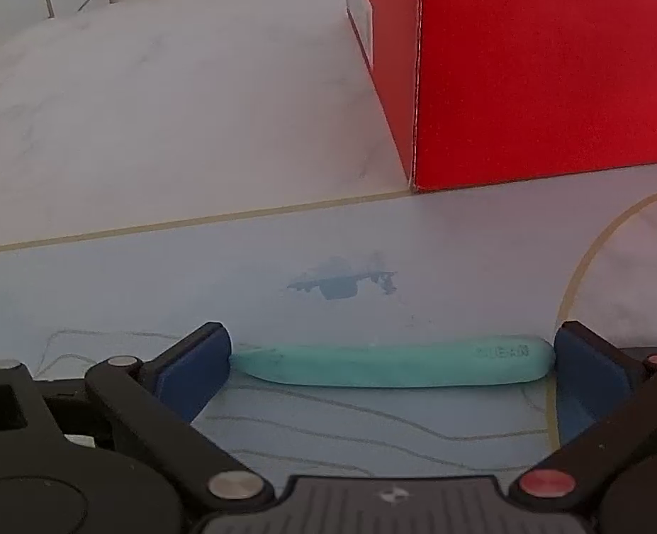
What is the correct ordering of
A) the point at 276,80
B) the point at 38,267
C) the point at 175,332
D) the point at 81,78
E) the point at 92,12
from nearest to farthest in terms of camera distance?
1. the point at 175,332
2. the point at 38,267
3. the point at 276,80
4. the point at 81,78
5. the point at 92,12

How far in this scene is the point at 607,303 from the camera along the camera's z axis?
0.163 meters

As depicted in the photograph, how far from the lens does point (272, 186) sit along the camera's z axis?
218mm

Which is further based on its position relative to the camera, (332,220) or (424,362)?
(332,220)

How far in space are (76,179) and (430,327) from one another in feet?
0.586

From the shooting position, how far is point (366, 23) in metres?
0.261

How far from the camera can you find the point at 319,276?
0.603ft

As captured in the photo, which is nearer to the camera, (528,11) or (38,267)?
(528,11)

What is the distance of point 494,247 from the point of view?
0.186 m

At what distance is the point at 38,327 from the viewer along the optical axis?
0.175 metres

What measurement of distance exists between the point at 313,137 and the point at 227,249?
0.076 metres

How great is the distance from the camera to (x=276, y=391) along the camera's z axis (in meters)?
0.154

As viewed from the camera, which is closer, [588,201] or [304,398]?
[304,398]

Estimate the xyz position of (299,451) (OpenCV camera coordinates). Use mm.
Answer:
(-9, 51, 141)

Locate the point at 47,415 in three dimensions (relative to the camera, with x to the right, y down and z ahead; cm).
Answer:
(-4.7, 2.6, 7.8)

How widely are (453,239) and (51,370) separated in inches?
5.97

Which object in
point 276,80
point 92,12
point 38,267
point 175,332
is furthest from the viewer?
point 92,12

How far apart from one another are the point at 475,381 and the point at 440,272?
4.9 centimetres

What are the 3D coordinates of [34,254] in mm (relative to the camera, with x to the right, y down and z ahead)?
(-126, -2, 201)

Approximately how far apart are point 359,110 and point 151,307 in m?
0.141

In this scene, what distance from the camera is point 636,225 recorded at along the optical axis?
0.186m

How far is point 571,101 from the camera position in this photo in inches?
7.01

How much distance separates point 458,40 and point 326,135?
9.5 cm
